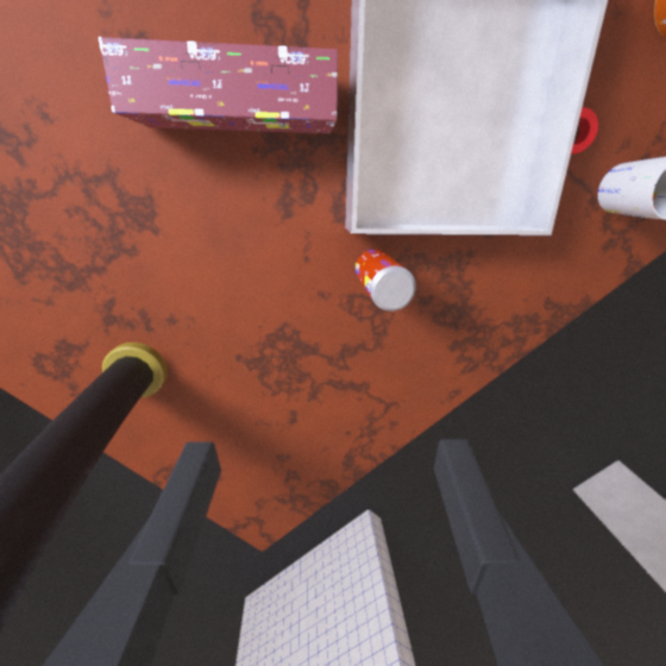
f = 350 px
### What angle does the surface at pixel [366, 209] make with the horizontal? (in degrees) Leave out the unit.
0

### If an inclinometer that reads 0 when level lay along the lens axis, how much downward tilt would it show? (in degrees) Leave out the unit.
68

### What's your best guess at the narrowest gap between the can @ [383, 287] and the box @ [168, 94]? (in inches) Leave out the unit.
6.3

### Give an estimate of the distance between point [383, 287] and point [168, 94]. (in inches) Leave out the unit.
11.6

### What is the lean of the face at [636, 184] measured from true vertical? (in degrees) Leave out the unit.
3

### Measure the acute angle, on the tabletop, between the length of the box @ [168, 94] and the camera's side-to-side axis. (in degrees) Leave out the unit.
1

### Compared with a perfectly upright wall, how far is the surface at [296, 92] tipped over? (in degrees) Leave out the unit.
90

